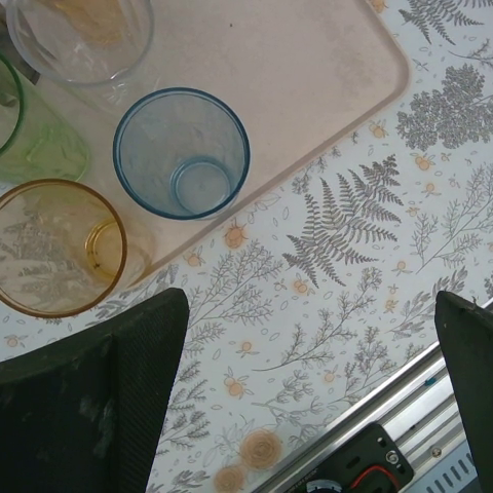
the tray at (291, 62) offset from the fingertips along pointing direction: 0.321 meters
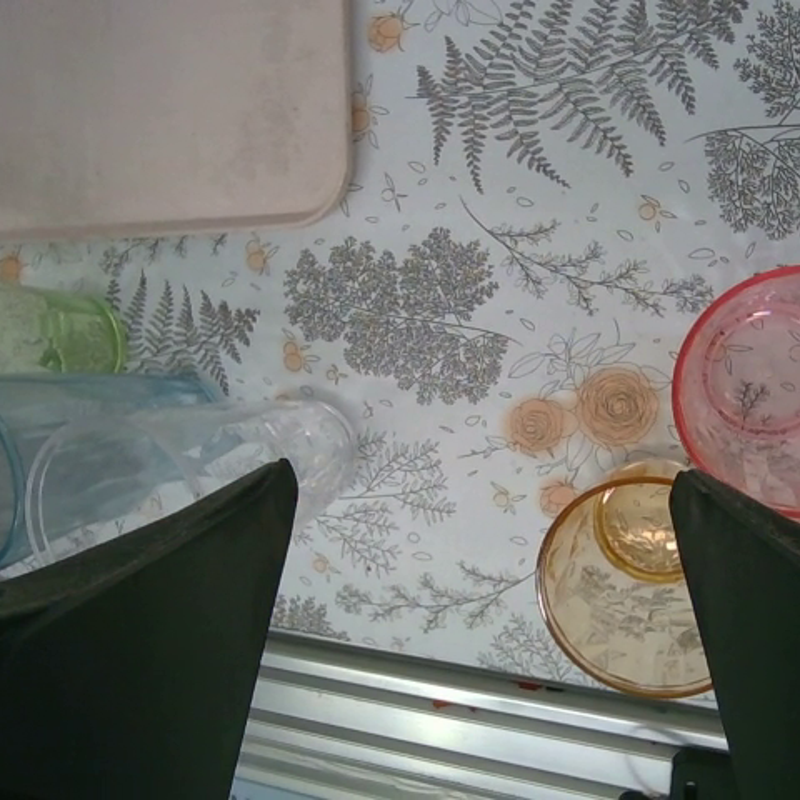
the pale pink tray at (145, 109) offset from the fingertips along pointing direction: 0.280 meters
